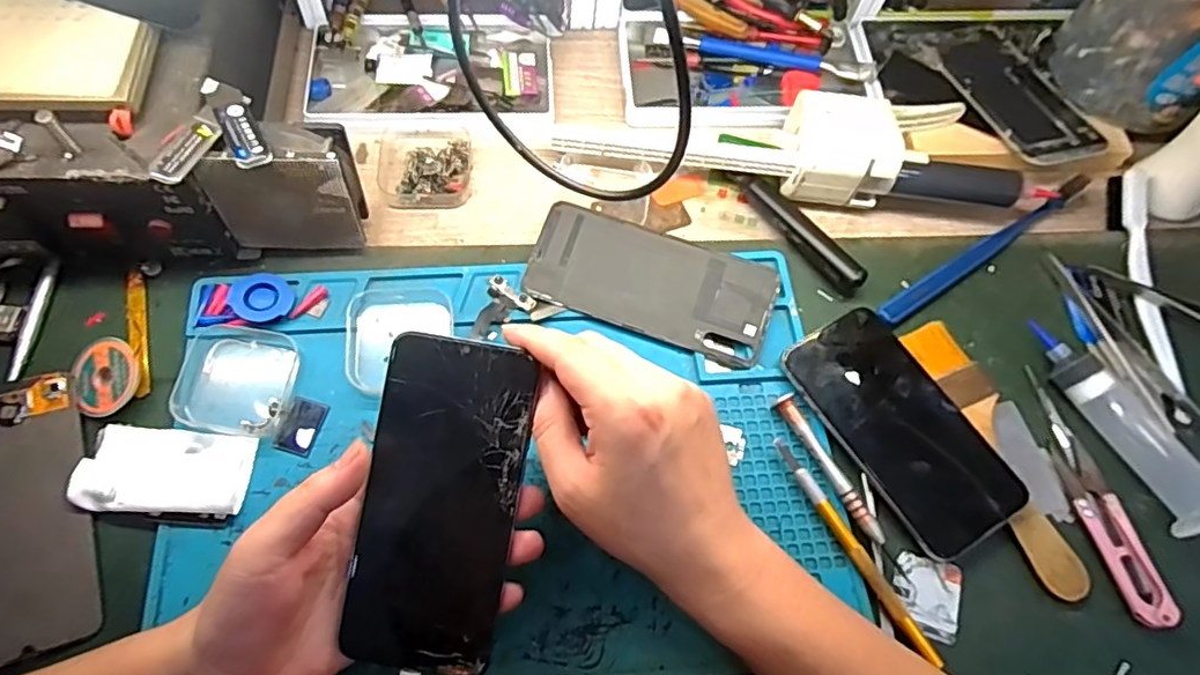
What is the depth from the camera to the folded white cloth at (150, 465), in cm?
35.7
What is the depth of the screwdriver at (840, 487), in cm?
36.4
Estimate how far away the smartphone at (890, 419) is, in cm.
37.4
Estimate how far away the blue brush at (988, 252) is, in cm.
42.6
